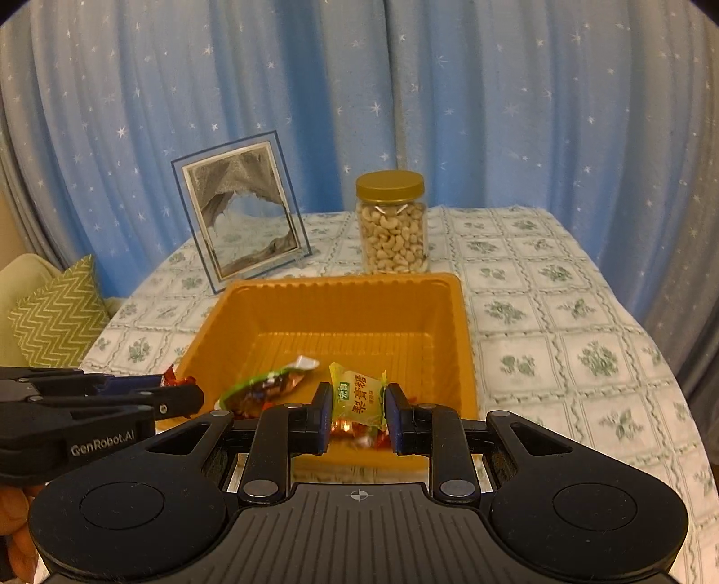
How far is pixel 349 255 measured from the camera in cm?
54.8

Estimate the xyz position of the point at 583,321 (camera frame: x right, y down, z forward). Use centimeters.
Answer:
(27.7, 1.4, 34.7)

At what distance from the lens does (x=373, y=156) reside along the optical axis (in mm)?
640

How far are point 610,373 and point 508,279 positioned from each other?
0.662 feet

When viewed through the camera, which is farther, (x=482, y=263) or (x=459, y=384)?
(x=482, y=263)

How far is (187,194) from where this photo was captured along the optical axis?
427mm

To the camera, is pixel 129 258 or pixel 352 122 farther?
pixel 129 258

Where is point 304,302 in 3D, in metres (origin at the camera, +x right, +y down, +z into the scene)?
(-0.062, -0.009, 0.382)

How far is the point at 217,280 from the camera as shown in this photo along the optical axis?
1.568ft

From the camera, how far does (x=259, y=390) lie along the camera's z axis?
1.004ft

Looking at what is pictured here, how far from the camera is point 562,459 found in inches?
2.32

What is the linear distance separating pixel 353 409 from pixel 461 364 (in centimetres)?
14.9

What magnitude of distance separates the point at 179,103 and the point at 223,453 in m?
0.85

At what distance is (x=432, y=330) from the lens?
368mm

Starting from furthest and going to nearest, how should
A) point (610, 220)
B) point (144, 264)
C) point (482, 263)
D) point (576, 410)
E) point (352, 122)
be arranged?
point (144, 264) > point (610, 220) > point (352, 122) > point (482, 263) > point (576, 410)

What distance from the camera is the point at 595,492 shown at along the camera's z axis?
46mm

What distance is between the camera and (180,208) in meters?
0.80

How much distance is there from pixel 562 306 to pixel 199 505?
441mm

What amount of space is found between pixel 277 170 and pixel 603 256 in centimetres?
84.8

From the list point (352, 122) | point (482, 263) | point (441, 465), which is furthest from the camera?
point (352, 122)

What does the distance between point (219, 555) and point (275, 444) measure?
0.03 metres

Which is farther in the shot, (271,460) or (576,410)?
(576,410)

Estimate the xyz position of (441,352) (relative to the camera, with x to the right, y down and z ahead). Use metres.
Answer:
(0.082, 0.042, 0.328)
